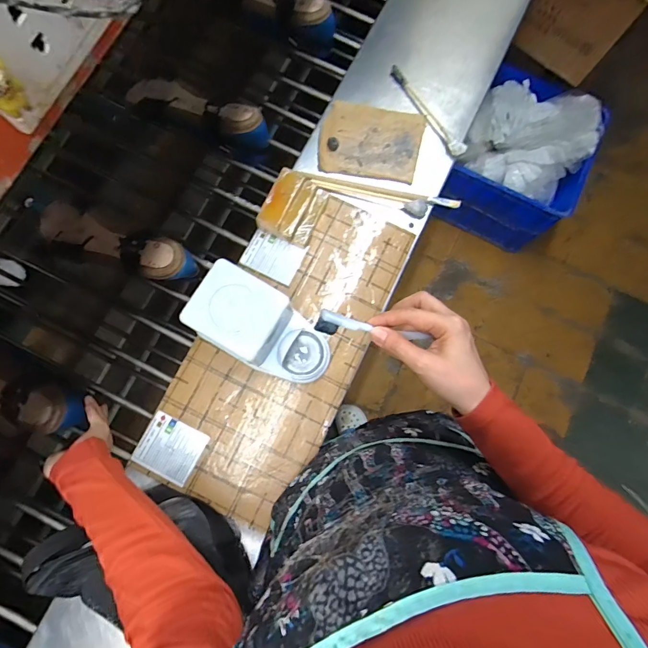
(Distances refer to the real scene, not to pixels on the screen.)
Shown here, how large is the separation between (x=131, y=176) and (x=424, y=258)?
1069mm

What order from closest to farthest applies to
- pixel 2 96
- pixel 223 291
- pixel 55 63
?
1. pixel 2 96
2. pixel 55 63
3. pixel 223 291

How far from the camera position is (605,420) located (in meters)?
1.471

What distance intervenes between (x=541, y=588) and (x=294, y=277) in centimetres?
48.5

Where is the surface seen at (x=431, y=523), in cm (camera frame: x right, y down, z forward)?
(6.3, 11.6, 22.3)

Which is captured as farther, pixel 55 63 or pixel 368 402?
pixel 368 402

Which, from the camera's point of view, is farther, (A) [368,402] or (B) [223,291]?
(A) [368,402]

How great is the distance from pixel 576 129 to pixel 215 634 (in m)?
1.538

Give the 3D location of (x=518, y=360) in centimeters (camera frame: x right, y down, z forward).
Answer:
(75.7, 14.2, 149.1)

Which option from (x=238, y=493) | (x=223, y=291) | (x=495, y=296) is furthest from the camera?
(x=495, y=296)

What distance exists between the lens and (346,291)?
59.8cm

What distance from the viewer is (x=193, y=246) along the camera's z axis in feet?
4.004

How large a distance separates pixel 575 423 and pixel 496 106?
4.005ft

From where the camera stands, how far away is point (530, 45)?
45.02 inches

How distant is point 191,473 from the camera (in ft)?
1.775

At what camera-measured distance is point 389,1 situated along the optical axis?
71.3cm

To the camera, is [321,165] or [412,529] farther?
[321,165]

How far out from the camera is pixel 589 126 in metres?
1.213

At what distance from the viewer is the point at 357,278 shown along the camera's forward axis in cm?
60.3

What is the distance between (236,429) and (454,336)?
353mm

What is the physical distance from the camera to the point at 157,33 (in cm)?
121.6

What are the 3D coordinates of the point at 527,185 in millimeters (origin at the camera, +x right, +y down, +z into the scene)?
(636, -432, 1196)

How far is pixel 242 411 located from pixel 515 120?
1224 millimetres
